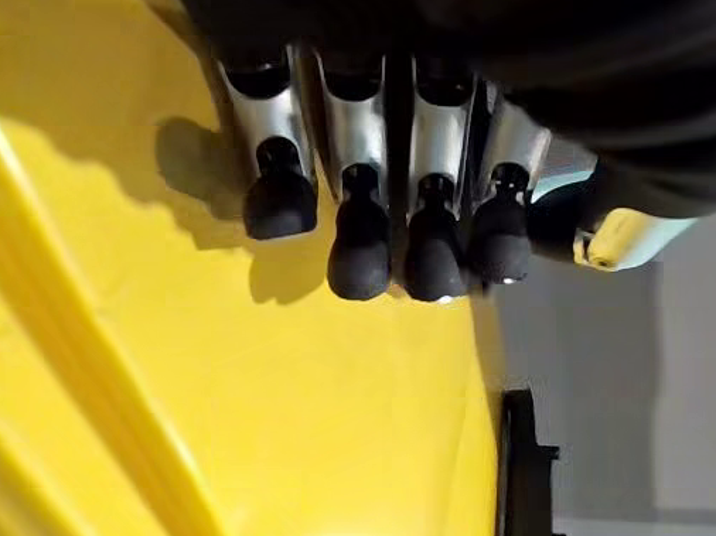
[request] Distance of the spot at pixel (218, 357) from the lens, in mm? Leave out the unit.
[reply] 88
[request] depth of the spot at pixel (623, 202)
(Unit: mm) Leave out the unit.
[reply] 75
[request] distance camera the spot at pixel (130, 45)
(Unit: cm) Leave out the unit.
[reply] 8.2
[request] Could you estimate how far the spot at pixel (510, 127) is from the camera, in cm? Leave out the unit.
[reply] 8.9
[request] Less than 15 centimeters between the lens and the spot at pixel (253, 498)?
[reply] Yes
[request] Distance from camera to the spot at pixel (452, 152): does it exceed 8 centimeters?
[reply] Yes
